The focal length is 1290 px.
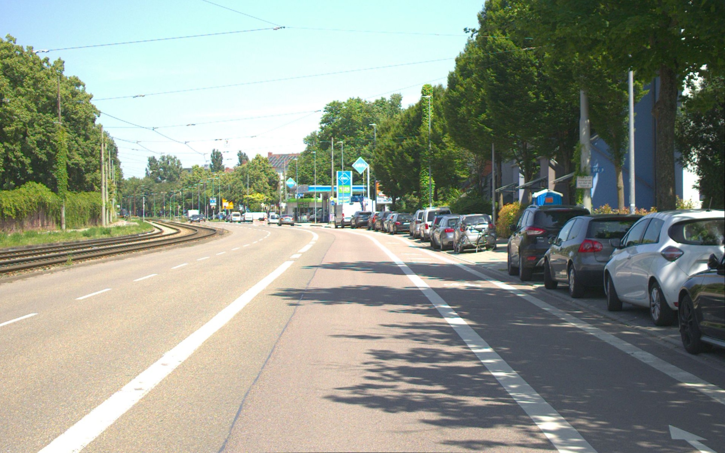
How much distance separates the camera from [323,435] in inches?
351

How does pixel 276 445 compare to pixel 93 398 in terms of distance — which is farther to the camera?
pixel 93 398

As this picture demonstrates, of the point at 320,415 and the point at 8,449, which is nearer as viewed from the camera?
the point at 8,449

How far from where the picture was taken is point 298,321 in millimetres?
17784

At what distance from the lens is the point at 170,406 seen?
10017 mm

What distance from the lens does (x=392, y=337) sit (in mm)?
15872

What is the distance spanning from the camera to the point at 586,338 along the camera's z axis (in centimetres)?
1656

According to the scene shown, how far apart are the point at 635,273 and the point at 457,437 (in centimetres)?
1072

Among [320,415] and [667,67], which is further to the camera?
[667,67]

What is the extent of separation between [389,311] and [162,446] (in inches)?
460

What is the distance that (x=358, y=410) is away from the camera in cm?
997

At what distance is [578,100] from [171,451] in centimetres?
4050

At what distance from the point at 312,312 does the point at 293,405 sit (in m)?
9.39

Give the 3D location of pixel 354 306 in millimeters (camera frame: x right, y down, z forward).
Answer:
(-100, 1338, 20604)

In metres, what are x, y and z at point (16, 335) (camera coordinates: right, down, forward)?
(-4.36, 1.44, 16.43)

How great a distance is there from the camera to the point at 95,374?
1216 cm

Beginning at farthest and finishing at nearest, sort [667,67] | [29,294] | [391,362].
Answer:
[667,67]
[29,294]
[391,362]

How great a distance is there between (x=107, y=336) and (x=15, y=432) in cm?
702

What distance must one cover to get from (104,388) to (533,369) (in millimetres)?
4453

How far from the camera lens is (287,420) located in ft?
30.7

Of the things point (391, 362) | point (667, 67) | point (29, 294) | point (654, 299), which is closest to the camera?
point (391, 362)

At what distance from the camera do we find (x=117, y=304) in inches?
847

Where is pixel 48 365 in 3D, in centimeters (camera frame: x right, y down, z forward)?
(-312, 143, 1295)
